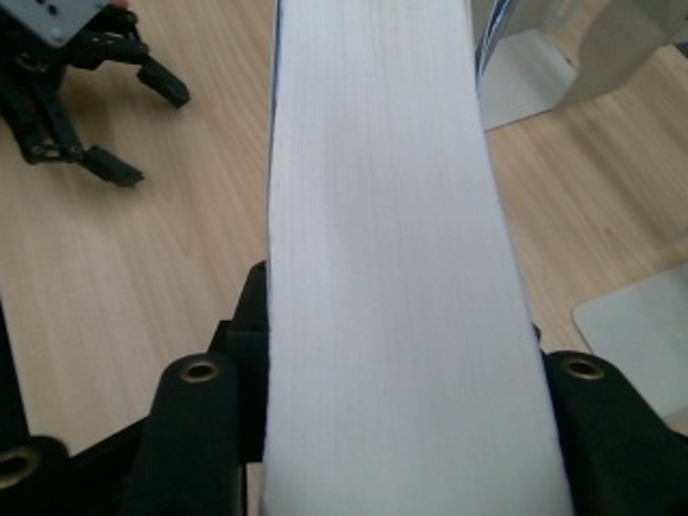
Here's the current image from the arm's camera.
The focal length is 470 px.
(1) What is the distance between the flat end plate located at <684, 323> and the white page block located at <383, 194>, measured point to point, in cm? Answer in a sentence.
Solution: The distance separating the flat end plate located at <684, 323> and the white page block located at <383, 194> is roughly 34.6 cm.
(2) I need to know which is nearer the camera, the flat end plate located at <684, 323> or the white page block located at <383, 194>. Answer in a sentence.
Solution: Between the flat end plate located at <684, 323> and the white page block located at <383, 194>, the one closer to the camera is the white page block.
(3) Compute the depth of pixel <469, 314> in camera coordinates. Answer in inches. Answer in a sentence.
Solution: From where the picture was taken, pixel <469, 314> is about 2.8 in away.
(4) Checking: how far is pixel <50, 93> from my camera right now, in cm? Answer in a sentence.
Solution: From where the picture was taken, pixel <50, 93> is about 29.1 cm away.
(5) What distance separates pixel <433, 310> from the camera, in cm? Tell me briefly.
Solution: The depth of pixel <433, 310> is 7.2 cm.
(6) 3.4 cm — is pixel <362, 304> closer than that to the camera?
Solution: no
